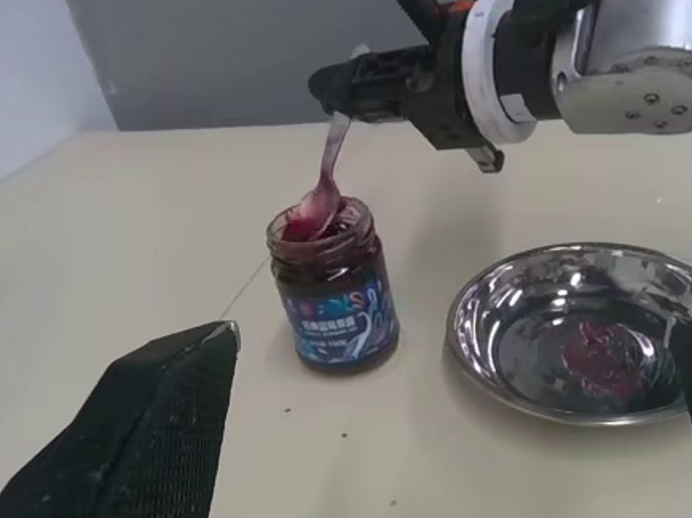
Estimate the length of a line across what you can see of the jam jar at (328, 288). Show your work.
Physical size ~ 5.4 cm
Edge pixels: (281, 299), (387, 276)
Size in the image = sqrt((387 - 281)**2 + (299 - 276)**2) = 108 px
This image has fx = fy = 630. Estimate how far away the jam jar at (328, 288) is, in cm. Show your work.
Depth = focal length * physical size / size in the image = 630 * 5.4 / 108 = 31.5 cm
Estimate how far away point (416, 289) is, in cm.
39.4
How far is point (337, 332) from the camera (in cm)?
31.5
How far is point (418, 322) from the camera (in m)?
0.366
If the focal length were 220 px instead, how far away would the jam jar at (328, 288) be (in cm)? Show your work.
Depth = focal length * physical size / size in the image = 220 * 5.4 / 108 = 11.0 cm
